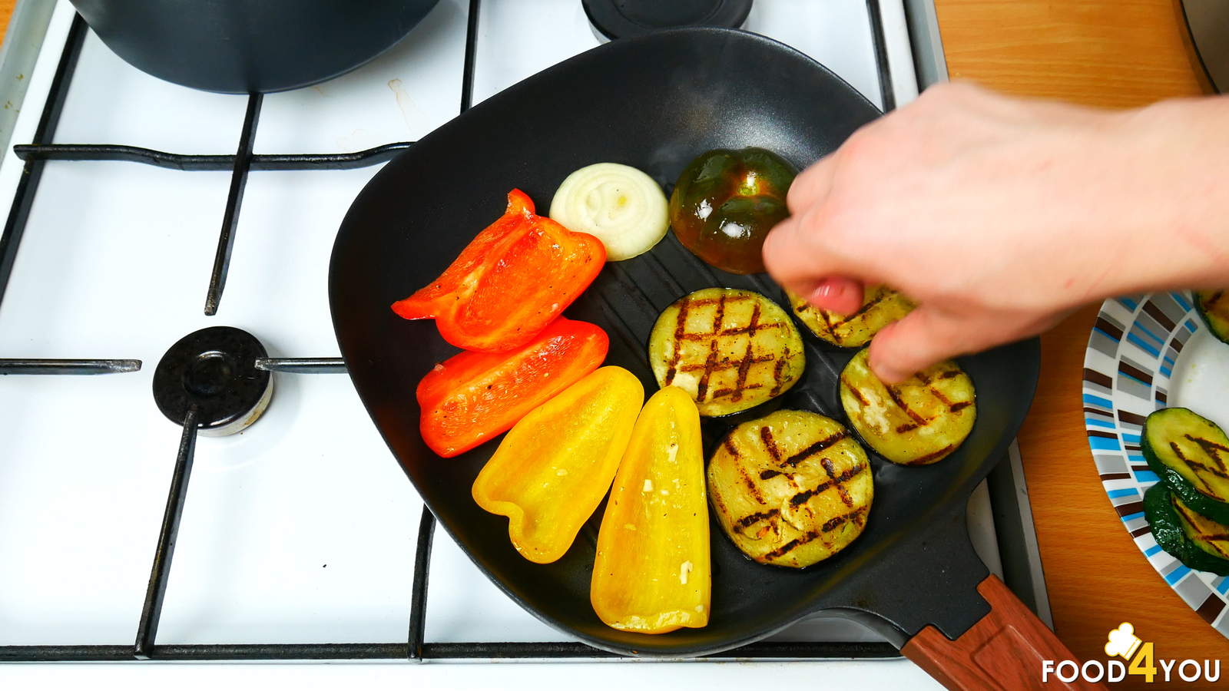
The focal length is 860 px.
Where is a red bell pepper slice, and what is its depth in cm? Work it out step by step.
Pixel: (508, 280)
Edge pixels: (407, 317), (591, 236)
Apparent size = √((591 − 407)² + (317 − 236)²) = 201 px
Real size ≈ 8.8 cm
Depth = focal length × real size ÷ apparent size = 860 × 8.8 ÷ 201 = 37.7 cm
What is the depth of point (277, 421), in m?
0.356
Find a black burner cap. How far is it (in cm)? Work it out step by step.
Pixel: (214, 380)
Edge pixels: (154, 381), (272, 379)
Apparent size = √((272 − 154)² + (381 − 379)²) = 118 px
Real size ≈ 4.8 cm
Depth = focal length × real size ÷ apparent size = 860 × 4.8 ÷ 118 = 35.0 cm
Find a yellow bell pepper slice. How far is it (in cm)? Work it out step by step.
Pixel: (655, 527)
Edge pixels: (645, 632), (670, 386)
Apparent size = √((670 − 645)² + (632 − 386)²) = 247 px
Real size ≈ 9.7 cm
Depth = focal length × real size ÷ apparent size = 860 × 9.7 ÷ 247 = 33.8 cm
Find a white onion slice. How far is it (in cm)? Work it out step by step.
Pixel: (614, 208)
Edge pixels: (559, 188), (667, 228)
Apparent size = √((667 − 559)² + (228 − 188)²) = 115 px
Real size ≈ 5.2 cm
Depth = focal length × real size ÷ apparent size = 860 × 5.2 ÷ 115 = 38.9 cm
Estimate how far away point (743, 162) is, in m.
0.392
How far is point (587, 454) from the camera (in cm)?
35.7
